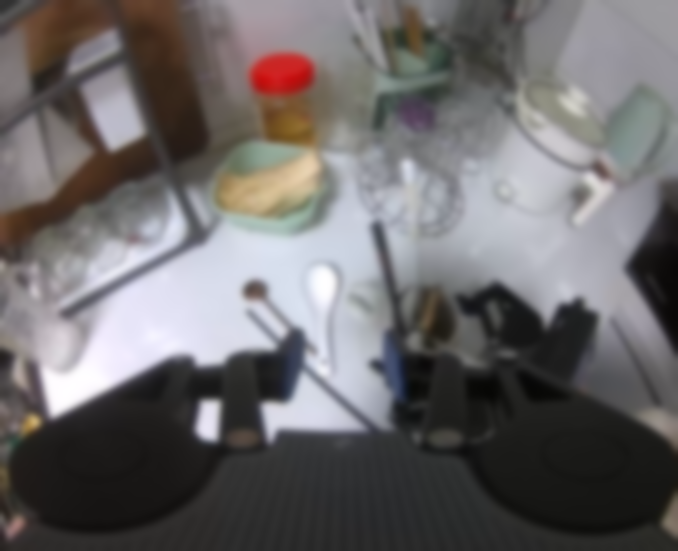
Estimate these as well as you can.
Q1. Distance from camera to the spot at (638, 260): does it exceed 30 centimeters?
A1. yes

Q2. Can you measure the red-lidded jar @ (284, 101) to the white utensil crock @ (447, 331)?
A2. Close to 35.2 centimeters.

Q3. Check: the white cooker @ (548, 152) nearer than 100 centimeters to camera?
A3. yes

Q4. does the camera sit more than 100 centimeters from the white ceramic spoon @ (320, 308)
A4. no

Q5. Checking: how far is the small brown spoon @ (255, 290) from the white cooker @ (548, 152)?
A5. approx 46.1 centimeters

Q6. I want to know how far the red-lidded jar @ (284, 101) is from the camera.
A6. Depth: 41.8 centimeters.

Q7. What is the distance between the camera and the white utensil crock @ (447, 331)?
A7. Depth: 29.9 centimeters.

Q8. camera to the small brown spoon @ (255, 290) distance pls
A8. 43.0 centimeters.

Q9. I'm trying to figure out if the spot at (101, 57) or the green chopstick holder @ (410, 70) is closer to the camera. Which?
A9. I'd say the spot at (101, 57).

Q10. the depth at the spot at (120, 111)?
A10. Roughly 24.4 centimeters.

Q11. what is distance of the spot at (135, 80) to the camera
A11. 22.5 centimeters or so.

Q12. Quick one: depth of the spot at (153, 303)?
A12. Its depth is about 40.9 centimeters.

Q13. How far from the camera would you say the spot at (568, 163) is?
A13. Estimated at 41.3 centimeters.

